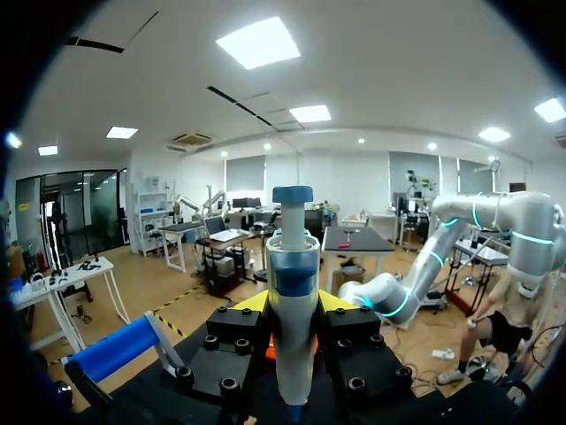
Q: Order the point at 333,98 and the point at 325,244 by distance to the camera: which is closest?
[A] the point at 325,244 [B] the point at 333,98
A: A
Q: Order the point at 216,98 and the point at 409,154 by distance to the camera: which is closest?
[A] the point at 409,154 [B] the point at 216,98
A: B
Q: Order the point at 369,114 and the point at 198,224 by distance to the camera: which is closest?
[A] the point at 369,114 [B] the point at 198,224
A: A
